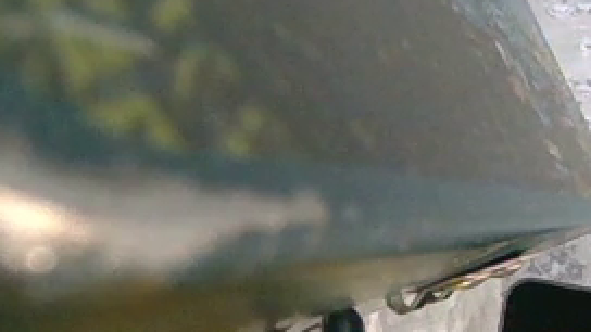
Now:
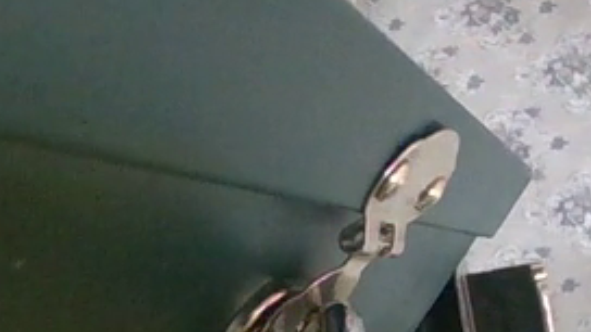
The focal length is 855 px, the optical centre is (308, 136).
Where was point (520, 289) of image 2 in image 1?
moved
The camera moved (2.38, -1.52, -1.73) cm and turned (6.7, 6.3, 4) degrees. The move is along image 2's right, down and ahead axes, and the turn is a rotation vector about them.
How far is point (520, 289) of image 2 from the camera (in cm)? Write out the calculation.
Match in image 1: it moved, so can't triangulate
Depth by eye ≈ 19.7 cm
